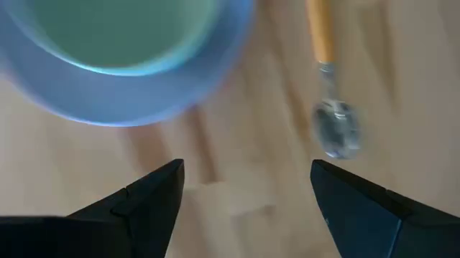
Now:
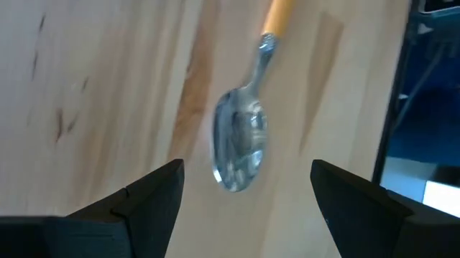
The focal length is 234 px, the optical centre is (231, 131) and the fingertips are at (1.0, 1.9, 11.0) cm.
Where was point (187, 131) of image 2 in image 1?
[306, 137]
